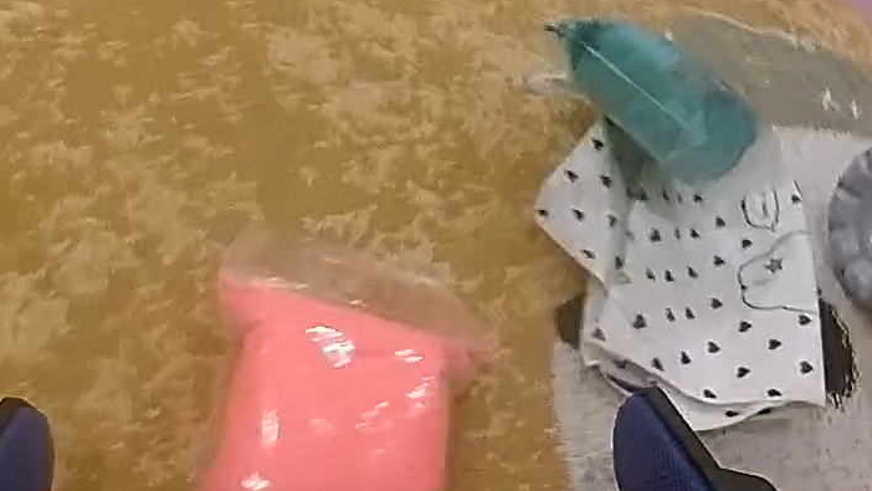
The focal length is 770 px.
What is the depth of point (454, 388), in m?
0.152
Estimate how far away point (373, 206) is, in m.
0.181
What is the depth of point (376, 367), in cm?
13.1
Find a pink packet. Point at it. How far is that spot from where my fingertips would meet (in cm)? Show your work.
Where the fingertips would meet: at (336, 399), depth ≈ 13.1 cm
Pink packet: at (331, 453), depth ≈ 11.7 cm
Ahead = object depth - fingertip depth = 11.7 - 13.1 = -1.4 cm
Right of the fingertips ≈ -0.1 cm
Down from the fingertips ≈ 0.6 cm
Straight-line distance = sqrt(ahead^2 + right^2 + down^2) = sqrt((-1.4)^2 + (-0.1)^2 + 0.6^2) = 1.5 cm
